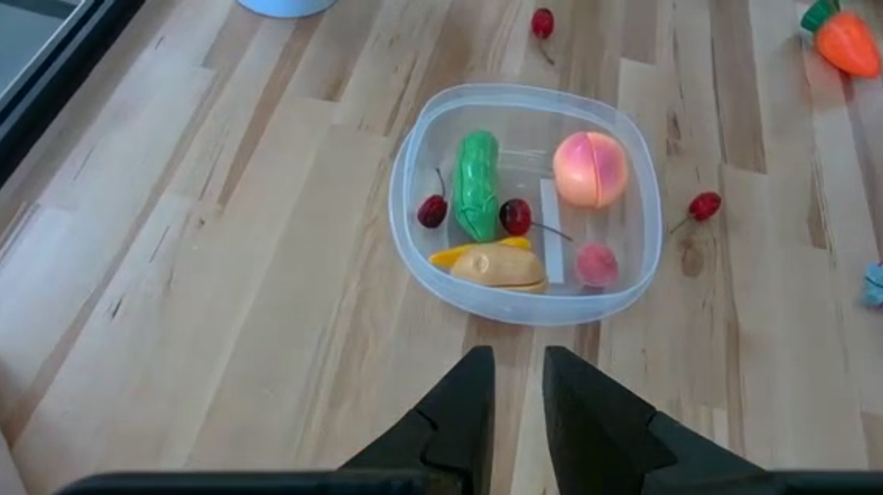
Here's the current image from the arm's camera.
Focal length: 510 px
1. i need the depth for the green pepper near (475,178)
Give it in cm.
Looks like 33.2 centimeters.
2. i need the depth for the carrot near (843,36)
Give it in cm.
Looks like 47.8 centimeters.
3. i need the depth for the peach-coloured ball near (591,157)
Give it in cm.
Looks like 33.8 centimeters.
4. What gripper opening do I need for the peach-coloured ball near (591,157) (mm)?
Probably around 50 millimeters.
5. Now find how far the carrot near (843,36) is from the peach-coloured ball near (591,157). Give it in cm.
Close to 34.3 centimeters.
